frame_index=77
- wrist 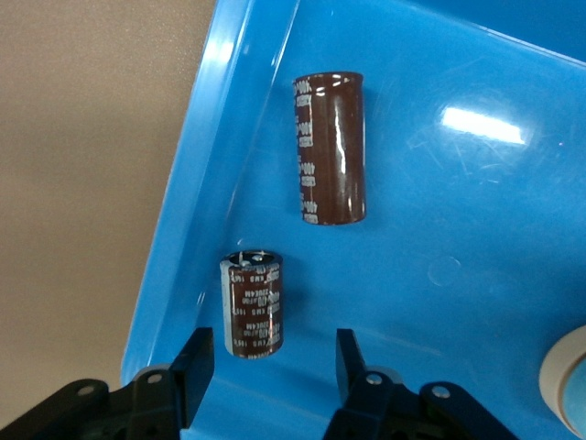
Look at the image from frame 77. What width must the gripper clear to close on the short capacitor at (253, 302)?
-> 1.1 inches
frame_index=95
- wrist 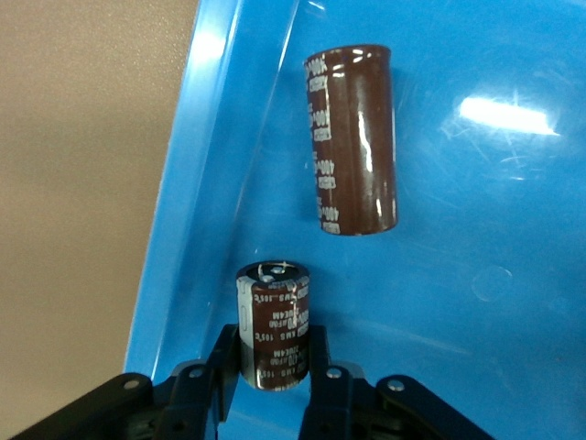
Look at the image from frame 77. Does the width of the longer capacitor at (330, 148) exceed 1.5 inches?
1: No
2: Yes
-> 1
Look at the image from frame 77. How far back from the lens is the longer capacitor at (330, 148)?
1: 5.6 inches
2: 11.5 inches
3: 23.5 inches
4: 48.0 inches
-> 1
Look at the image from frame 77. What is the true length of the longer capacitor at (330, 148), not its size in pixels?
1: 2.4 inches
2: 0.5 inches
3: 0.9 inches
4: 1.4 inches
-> 1
